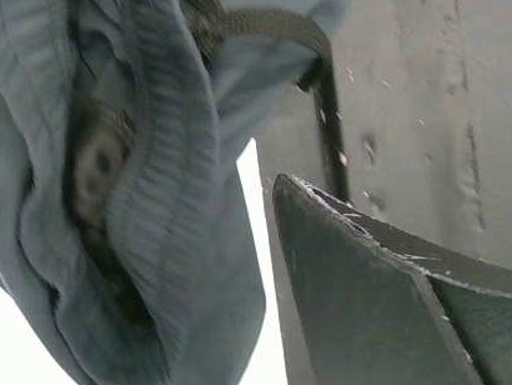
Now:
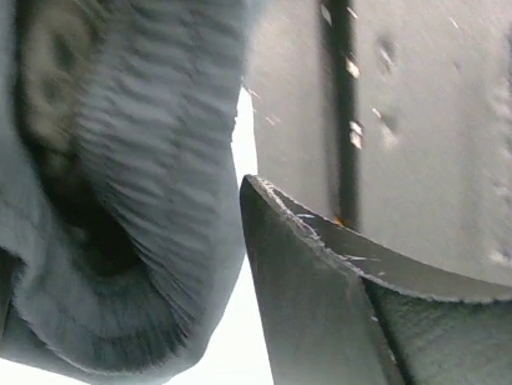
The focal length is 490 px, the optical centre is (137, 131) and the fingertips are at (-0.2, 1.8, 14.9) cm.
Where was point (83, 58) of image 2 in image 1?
[116, 166]
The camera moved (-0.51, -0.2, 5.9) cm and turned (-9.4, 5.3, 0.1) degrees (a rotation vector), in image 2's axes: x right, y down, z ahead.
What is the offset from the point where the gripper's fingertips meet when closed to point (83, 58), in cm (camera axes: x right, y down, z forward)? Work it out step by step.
Same point in image 1: (116, 166)
Lens distortion: too large to triangulate
Depth ≈ 13.8 cm
Right of the camera = (x - centre x) * depth / focal length = (83 - 137) * 13.8 / 490 = -1.5 cm
Down from the camera = (y - centre y) * depth / focal length = (58 - 131) * 13.8 / 490 = -2.1 cm
From the fingertips = (right, down, depth) - fingertips = (-1.5, -2.1, 13.8) - (-0.2, 1.8, 14.9) = (-1.3, -3.9, -1.1) cm
Between the fingers? no
